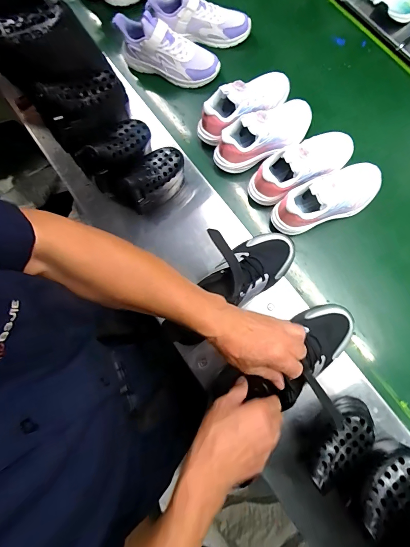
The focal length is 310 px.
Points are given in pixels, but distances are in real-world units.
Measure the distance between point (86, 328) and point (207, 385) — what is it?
0.877ft

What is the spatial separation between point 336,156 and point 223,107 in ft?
0.854

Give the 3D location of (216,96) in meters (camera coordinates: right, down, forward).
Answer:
(0.026, -0.363, 0.590)

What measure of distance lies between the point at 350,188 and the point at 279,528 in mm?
1091

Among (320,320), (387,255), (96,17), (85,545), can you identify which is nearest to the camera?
(85,545)

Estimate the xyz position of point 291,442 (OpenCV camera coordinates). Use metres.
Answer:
(0.152, 0.274, 0.566)

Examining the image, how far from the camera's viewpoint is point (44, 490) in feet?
0.859

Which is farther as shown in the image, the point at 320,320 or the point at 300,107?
the point at 300,107

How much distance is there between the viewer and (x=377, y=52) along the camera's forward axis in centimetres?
63.4

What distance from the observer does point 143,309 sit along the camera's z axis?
15.15 inches

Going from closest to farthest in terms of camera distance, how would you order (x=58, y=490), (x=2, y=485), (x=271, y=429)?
(x=2, y=485), (x=58, y=490), (x=271, y=429)

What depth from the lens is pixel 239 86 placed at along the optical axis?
1.849ft

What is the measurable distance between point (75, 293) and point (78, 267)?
0.046 metres

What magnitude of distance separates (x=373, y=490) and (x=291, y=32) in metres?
0.901

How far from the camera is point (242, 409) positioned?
41.4 centimetres

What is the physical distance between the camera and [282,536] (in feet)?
3.611

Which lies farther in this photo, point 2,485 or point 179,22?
point 179,22

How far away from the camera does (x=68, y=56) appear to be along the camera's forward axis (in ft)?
1.703

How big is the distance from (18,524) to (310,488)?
18.50 inches

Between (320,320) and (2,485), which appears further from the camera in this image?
(320,320)

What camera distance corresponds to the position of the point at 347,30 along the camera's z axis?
65.1 centimetres

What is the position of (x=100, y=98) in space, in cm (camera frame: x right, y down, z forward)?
(-17.4, -30.3, 52.4)

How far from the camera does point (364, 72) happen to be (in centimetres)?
64.7
